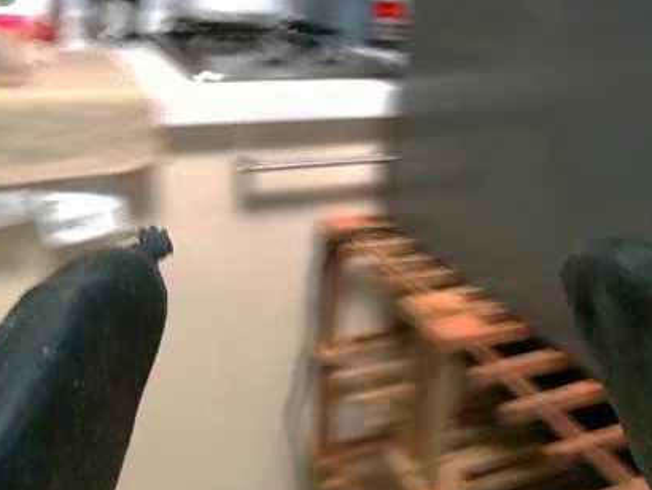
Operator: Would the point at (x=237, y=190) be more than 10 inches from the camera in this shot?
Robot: yes
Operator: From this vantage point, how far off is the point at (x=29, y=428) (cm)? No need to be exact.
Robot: Close to 6 centimetres.
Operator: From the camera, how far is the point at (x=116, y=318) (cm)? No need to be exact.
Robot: Roughly 8 centimetres from the viewpoint.
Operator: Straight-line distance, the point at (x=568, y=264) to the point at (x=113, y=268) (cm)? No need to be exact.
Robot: Around 7 centimetres, point to point.
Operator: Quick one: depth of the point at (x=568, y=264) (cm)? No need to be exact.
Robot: Around 10 centimetres.
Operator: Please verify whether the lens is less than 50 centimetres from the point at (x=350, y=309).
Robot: no
